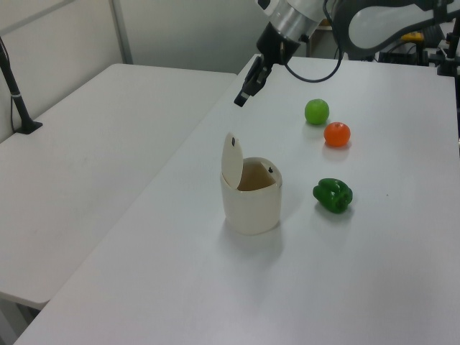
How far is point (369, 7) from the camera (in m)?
0.684
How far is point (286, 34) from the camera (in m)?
0.798
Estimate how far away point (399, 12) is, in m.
0.686
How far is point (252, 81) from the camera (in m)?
0.839
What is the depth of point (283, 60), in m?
0.839
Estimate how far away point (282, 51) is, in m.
0.824
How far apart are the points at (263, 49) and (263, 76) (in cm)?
5.1
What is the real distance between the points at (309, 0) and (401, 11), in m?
0.158
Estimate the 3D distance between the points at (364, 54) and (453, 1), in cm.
15.0
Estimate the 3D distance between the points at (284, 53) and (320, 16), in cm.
9.0
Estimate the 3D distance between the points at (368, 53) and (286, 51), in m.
0.161
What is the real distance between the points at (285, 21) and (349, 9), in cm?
12.9
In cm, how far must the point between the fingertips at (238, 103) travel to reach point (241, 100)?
1.8
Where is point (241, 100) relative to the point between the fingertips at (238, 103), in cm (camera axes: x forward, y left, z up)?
-2.0, -0.7, 0.1
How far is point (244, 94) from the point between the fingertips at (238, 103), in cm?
3.2
